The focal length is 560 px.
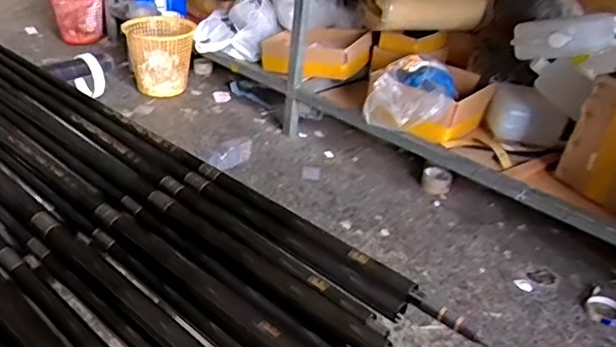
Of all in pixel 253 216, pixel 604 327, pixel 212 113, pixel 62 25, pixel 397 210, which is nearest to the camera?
pixel 253 216

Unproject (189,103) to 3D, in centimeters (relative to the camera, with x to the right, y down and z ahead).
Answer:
(-44.5, -26.0, 204.8)

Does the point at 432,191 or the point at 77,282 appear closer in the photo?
the point at 77,282

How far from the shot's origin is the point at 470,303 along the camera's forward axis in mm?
1330

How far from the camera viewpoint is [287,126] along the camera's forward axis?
6.406ft

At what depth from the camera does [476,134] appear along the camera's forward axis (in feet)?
5.86

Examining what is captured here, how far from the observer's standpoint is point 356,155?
6.289 feet

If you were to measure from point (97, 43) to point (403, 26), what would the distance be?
137.1cm

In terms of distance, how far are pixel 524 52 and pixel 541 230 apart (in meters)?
0.52

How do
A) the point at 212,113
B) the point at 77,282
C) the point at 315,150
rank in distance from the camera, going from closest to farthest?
the point at 77,282 → the point at 315,150 → the point at 212,113

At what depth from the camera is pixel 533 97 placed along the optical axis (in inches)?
69.43

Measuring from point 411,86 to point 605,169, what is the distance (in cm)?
54.4

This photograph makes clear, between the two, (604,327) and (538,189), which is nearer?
(604,327)

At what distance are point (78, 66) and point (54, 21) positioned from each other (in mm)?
1787

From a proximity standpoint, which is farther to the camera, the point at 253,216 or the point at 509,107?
the point at 509,107

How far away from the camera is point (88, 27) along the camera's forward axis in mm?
2381

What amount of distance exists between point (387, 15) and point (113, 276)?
1629 mm

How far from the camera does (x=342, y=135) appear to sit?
1.95 metres

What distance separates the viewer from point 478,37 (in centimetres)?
195.2

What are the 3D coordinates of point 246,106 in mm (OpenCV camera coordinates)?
(-234, -252, 2075)

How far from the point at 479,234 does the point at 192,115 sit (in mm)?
1025

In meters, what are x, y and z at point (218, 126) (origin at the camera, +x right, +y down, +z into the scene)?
(-0.315, -0.164, 1.913)

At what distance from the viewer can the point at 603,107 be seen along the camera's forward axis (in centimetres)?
140.4
